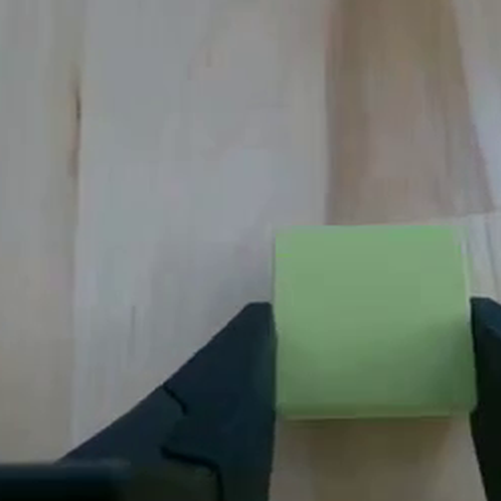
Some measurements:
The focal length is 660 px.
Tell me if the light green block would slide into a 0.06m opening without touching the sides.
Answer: Yes
